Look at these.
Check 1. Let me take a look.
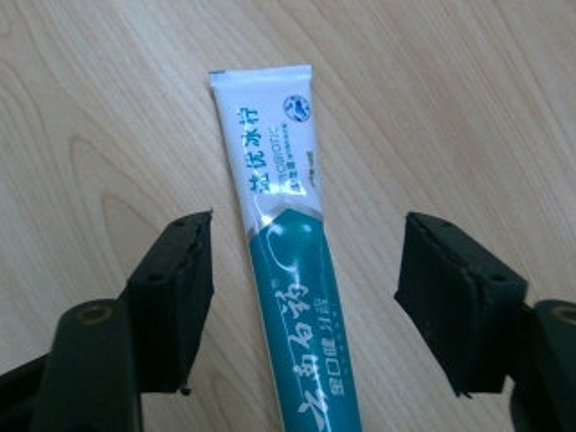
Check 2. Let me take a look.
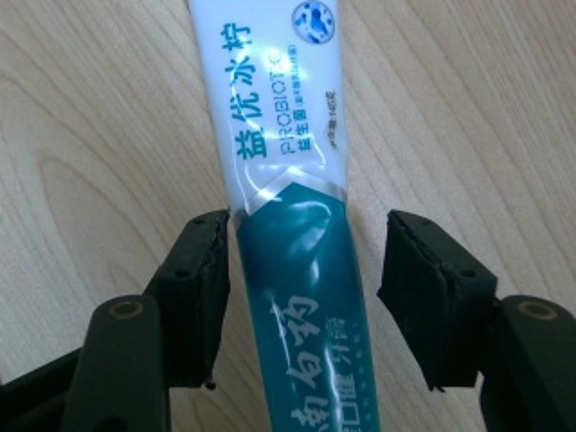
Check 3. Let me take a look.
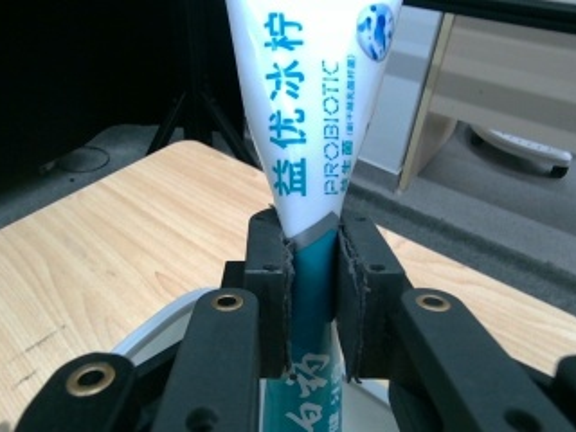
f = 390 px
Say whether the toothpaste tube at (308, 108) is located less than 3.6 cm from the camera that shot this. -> no
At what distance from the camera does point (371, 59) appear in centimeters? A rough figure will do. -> 8 cm.
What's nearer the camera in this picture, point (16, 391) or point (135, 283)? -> The nearer one is point (16, 391).
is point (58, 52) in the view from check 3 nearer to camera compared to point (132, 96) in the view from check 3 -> yes
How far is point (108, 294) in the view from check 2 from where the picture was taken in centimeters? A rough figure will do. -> 12 cm.
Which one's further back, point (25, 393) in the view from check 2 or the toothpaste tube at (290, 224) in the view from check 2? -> The toothpaste tube at (290, 224) in the view from check 2.
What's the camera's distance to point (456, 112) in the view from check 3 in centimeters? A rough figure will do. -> Roughly 120 cm.
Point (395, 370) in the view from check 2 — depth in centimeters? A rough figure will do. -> Roughly 13 cm from the viewpoint.
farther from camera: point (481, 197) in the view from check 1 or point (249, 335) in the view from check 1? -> My answer is point (481, 197) in the view from check 1.
